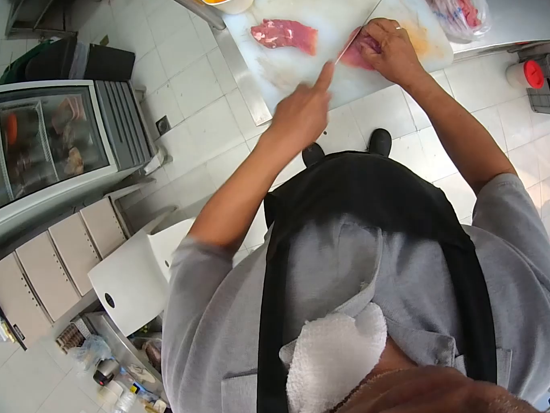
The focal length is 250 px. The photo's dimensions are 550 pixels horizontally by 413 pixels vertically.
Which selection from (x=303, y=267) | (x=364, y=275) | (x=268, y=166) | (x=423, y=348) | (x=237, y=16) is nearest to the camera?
(x=423, y=348)

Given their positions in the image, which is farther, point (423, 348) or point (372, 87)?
point (372, 87)

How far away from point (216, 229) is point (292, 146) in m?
0.15

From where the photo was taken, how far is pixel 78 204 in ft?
3.92

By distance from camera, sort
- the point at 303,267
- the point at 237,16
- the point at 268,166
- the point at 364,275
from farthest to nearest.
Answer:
the point at 237,16, the point at 268,166, the point at 303,267, the point at 364,275

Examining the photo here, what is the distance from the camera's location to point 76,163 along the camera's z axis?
855mm

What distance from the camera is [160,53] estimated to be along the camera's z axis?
4.096 feet

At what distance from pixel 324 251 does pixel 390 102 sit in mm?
1214

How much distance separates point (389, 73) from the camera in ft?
1.09

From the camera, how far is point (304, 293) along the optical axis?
0.572ft

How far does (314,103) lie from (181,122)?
1.28 metres

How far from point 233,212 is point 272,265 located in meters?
0.15

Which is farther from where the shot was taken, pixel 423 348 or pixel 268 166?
pixel 268 166

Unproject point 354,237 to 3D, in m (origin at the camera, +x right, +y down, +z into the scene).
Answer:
(0.064, 0.025, 0.196)

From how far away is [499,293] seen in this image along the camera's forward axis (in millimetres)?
132

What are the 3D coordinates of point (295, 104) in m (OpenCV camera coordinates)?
(0.028, -0.144, 0.329)

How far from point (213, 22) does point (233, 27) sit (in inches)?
2.18

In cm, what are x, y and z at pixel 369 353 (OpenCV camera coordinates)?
(5.3, 8.4, 11.7)

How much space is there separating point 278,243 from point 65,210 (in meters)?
1.66

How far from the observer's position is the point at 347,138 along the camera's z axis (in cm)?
120.2

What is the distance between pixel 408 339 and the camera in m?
0.13

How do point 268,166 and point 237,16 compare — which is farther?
point 237,16

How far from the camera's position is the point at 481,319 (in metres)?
0.12
